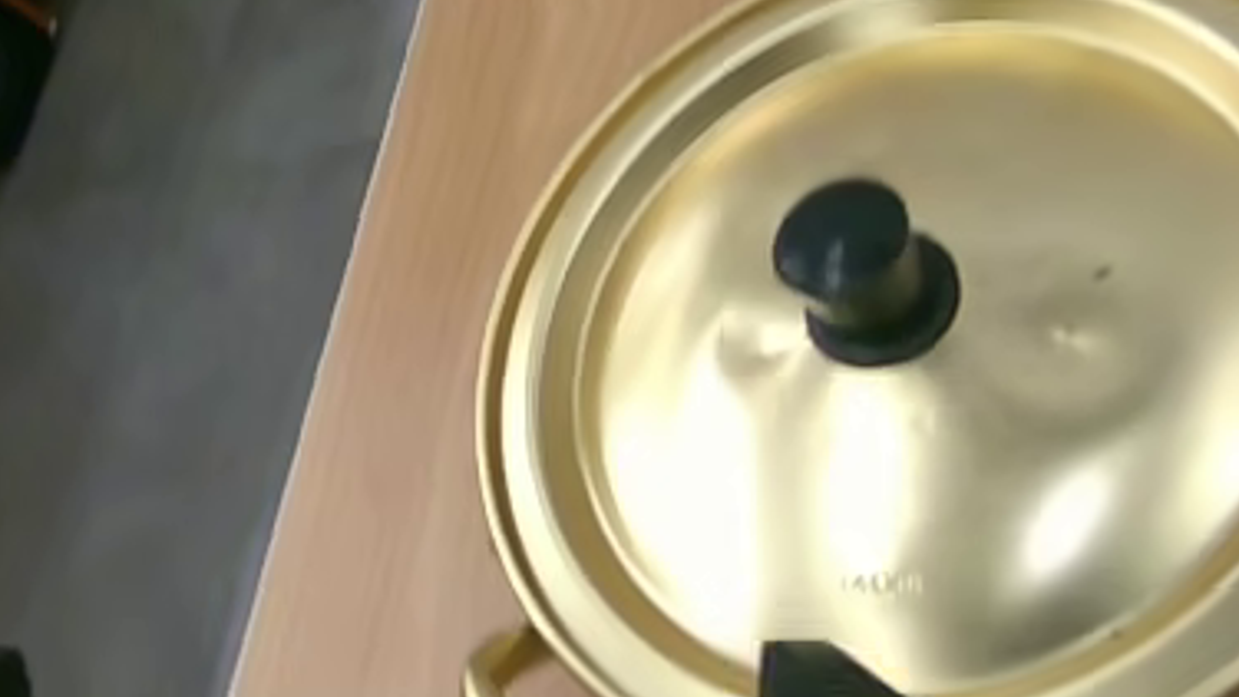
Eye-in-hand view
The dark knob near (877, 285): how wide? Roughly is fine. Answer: Roughly 2 cm.
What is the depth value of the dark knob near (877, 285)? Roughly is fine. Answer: Roughly 21 cm.
